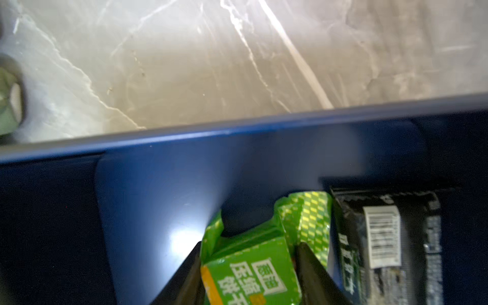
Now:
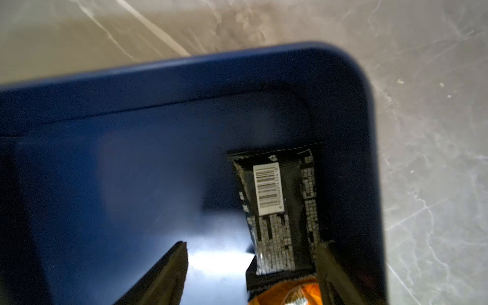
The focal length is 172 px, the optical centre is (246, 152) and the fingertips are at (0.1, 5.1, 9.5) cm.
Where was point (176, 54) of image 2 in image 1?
[316, 99]
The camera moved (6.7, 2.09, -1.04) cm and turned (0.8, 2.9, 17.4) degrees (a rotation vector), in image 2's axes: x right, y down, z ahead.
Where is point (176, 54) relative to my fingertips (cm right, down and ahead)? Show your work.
In image 1: (316, 99)
Lens distortion: small
With the camera's turn undone = (316, 99) rotated by (-0.8, -2.9, -17.4) degrees = (288, 86)
Disparity in x = 288 − 176 = 112 px
Pixels from centre = 288 − 246 = 42 px
Depth = (focal length × move right − pixels from centre × move ahead) / disparity = (172 × 6.7 − 42 × (-1.04)) / 112 = (1152.4 − (-43.68)) / 112 = 1196.08 / 112 = 10.7 cm
Right of the camera ≈ -4.4 cm
Down from the camera ≈ -5.8 cm
From the fingertips = (right, down, depth) − fingertips = (-4.4, -5.8, 10.7) − (0.1, 5.1, 9.5) = (-4.5, -10.9, 1.2) cm
Between the fingers? no
